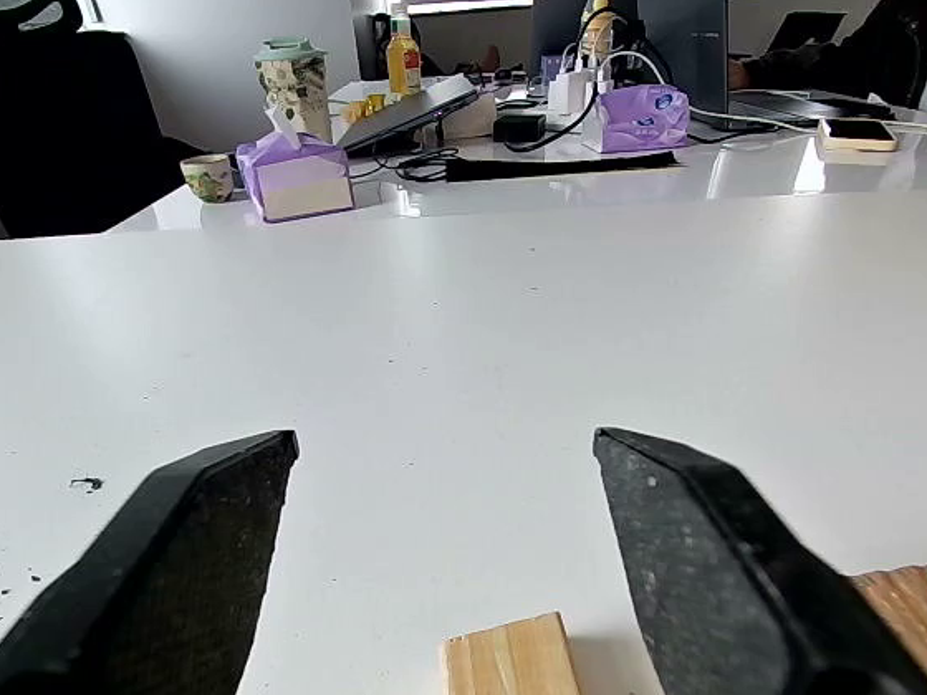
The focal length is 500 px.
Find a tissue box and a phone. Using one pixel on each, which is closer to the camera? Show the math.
Tissue box: pixel (292, 182), depth ≈ 55.9 cm
Phone: pixel (840, 133), depth ≈ 68.6 cm
Compare the depths: 55.9 < 68.6
Answer: tissue box
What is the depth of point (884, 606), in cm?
13.9
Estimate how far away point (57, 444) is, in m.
0.260
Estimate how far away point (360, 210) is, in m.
0.624
